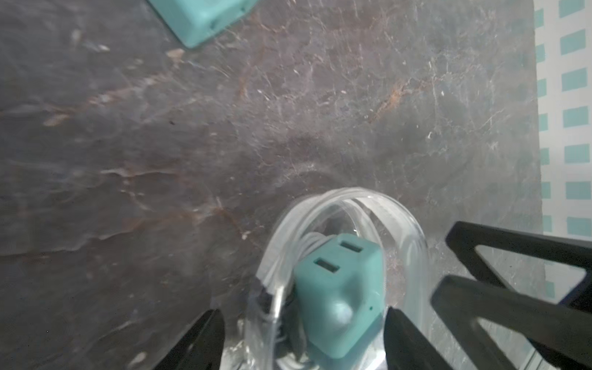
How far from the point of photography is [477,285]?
9.2 cm

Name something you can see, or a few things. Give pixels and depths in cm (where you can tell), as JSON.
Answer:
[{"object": "worktop", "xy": [173, 142], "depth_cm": 10.3}, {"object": "clear pouch", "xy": [346, 197]}, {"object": "teal adapter", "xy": [338, 296], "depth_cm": 9.9}]

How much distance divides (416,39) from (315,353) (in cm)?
23.0

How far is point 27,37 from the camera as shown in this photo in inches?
3.16

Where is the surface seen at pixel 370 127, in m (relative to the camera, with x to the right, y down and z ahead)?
(0.052, -0.038, 0.172)

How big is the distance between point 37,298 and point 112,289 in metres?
0.019

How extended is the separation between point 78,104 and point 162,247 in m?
0.056

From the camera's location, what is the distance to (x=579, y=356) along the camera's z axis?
7.4 centimetres

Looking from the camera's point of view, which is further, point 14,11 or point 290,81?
point 290,81

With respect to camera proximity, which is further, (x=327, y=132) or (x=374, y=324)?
(x=327, y=132)

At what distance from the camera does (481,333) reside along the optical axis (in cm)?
9.2

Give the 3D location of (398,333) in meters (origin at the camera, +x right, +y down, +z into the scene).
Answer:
(0.034, 0.046, 0.081)

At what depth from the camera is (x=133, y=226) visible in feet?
0.312

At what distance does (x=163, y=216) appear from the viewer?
101 mm

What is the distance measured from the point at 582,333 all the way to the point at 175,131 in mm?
156

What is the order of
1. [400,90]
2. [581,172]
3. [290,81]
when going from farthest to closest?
1. [581,172]
2. [400,90]
3. [290,81]

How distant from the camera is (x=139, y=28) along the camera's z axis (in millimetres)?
97

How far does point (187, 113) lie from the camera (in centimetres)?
10.6
